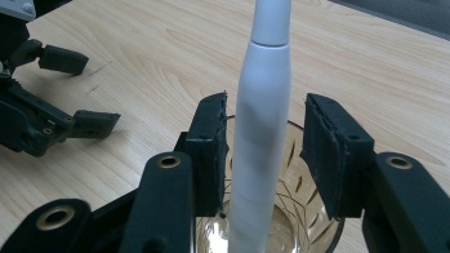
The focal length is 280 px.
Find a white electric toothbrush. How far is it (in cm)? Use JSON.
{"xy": [266, 74], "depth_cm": 9.0}
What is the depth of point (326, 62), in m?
0.318
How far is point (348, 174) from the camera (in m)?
0.073
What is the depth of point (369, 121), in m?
0.266
